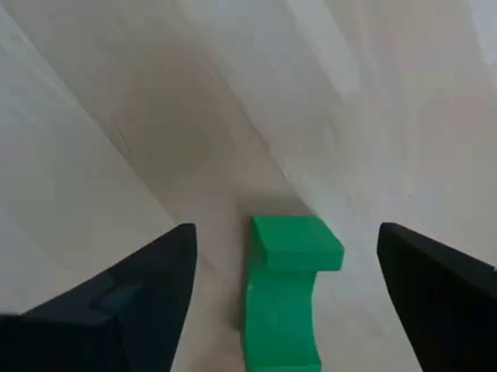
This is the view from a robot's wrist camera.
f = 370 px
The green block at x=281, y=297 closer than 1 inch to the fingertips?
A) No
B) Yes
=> A)
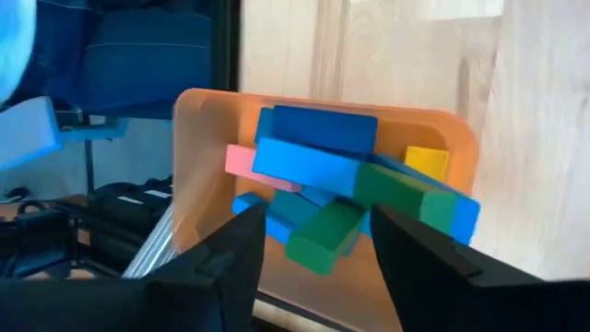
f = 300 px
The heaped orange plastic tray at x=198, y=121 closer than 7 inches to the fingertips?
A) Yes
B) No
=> A)
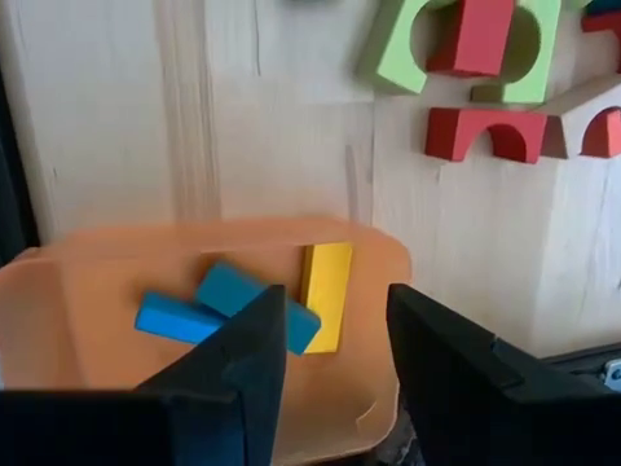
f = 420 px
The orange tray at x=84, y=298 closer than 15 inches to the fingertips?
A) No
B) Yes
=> B)
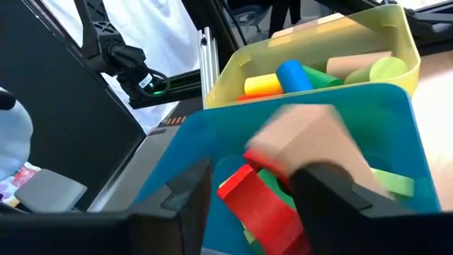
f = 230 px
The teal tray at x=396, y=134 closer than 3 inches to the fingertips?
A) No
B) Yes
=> A)
